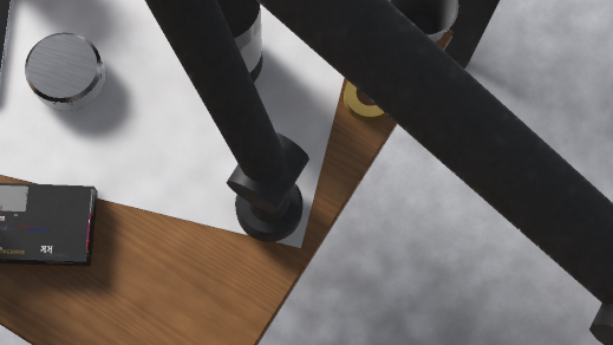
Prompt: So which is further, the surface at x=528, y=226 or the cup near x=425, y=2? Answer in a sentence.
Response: Between the surface at x=528, y=226 and the cup near x=425, y=2, the object deeper in the scene is the cup near x=425, y=2.

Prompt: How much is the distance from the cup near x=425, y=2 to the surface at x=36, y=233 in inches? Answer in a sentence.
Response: The straight-line distance between the cup near x=425, y=2 and the surface at x=36, y=233 is 20.5 in.

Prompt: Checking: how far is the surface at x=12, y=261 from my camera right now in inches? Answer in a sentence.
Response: Looking through the camera, the surface at x=12, y=261 is about 41.7 in away.

